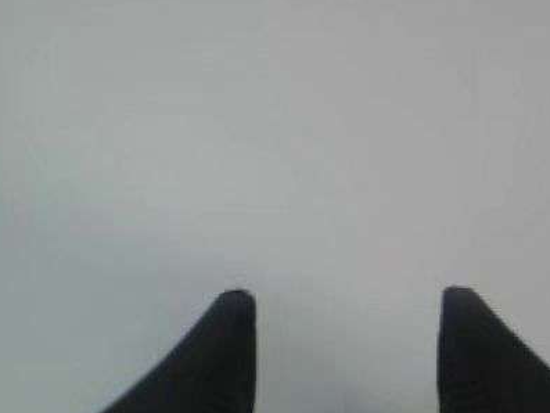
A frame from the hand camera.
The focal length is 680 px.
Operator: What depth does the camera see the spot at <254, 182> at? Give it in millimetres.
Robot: I'd say 344 millimetres.
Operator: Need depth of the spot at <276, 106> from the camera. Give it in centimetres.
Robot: Approximately 34.7 centimetres.
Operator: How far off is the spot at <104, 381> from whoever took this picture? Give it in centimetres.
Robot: Somewhere near 33.3 centimetres.
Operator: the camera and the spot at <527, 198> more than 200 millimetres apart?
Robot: yes
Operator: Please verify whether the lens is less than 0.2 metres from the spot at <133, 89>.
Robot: no
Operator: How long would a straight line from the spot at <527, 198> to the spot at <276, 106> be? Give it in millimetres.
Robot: The distance is about 139 millimetres.
